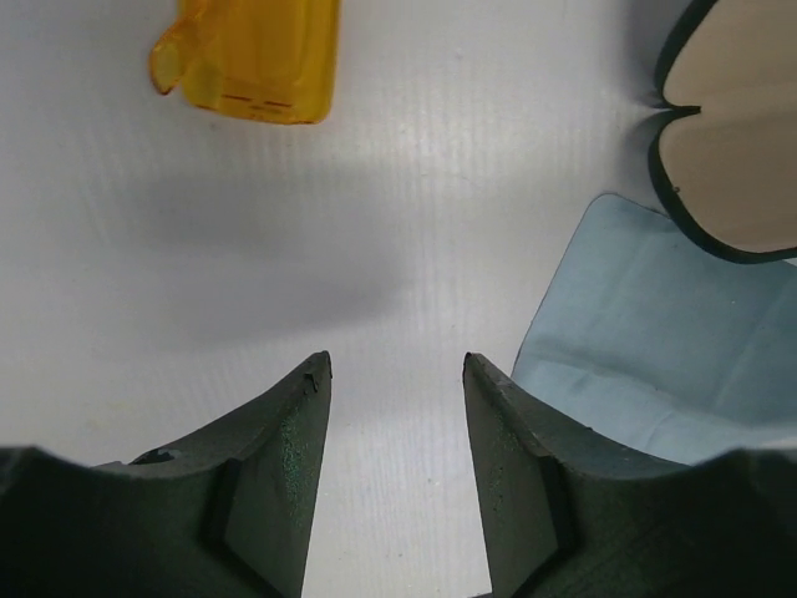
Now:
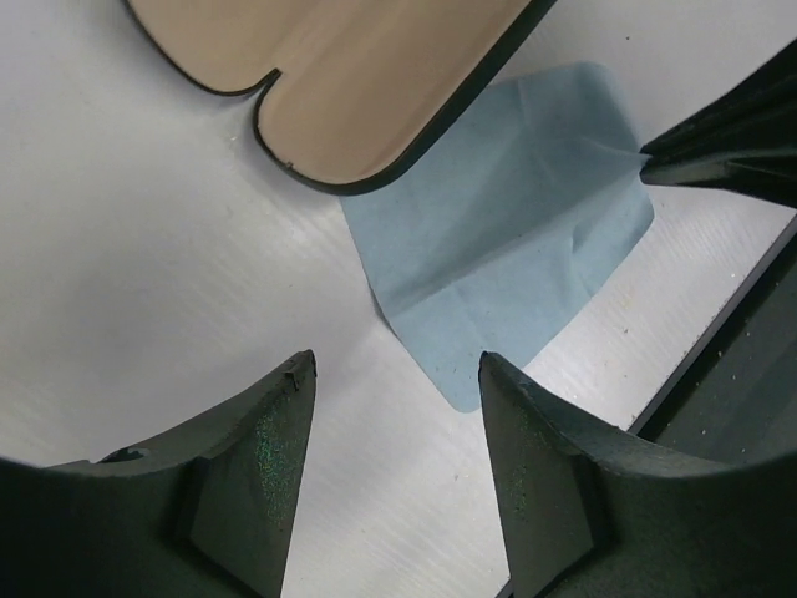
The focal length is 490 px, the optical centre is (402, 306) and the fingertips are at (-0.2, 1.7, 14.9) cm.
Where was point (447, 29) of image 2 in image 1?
out of view
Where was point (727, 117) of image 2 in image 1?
out of view
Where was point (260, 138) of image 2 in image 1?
[656, 147]
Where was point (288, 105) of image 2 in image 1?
[687, 139]
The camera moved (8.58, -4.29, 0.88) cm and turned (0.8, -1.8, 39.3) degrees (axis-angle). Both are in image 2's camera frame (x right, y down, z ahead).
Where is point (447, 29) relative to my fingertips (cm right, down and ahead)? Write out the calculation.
Same point in image 1: out of view, so can't triangulate
Depth ≈ 17.7 cm
Right of the camera = (x − centre x) × depth / focal length = (447 − 402) × 17.7 / 490 = 1.6 cm
Down from the camera = (y − centre y) × depth / focal length = (29 − 306) × 17.7 / 490 = -10.0 cm
From the fingertips = (right, down, depth) − fingertips = (1.6, -10.0, 17.7) − (-0.2, 1.7, 14.9) = (1.8, -11.7, 2.8) cm
Between the fingers? no
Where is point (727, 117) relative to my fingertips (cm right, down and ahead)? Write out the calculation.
Same point in image 1: out of view, so can't triangulate
Depth ≈ 15.4 cm
Right of the camera ≈ 10.4 cm
Down from the camera ≈ -6.0 cm
From the fingertips = (right, down, depth) − fingertips = (10.4, -6.0, 15.4) − (-0.2, 1.7, 14.9) = (10.6, -7.7, 0.5) cm
Between the fingers? no
